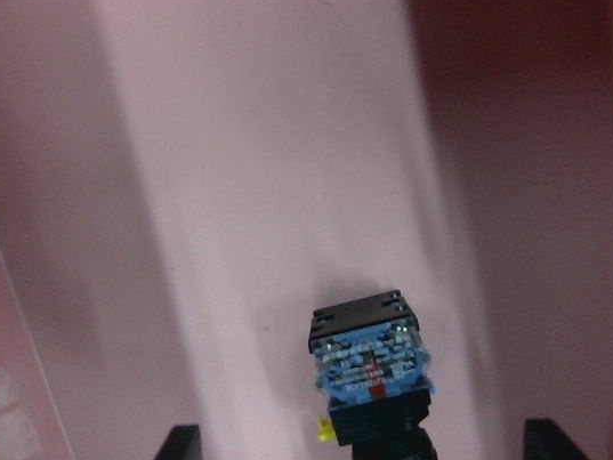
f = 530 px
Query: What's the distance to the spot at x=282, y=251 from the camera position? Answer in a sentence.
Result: The spot at x=282, y=251 sits about 18.0 cm away.
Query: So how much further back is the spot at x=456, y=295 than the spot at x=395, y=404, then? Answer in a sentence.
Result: I'd say 2.5 cm.
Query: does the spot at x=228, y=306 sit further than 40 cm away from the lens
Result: no
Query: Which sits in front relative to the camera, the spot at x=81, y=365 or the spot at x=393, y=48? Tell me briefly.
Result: the spot at x=393, y=48
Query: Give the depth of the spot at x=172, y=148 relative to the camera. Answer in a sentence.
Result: It's about 17.5 cm away.
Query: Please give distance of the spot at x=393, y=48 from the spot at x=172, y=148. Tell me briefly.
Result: Roughly 7.7 cm.
